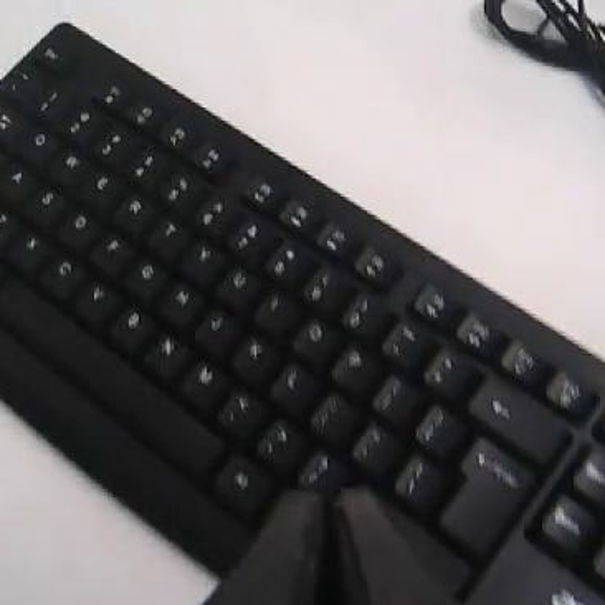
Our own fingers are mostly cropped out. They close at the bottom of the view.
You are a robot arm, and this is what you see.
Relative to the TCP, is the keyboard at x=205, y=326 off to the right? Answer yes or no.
No
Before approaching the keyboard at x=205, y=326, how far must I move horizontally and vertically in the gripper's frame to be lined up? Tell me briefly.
Move 4.1 cm left and 2.3 cm down.
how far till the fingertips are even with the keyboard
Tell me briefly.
Roughly 19.9 cm.
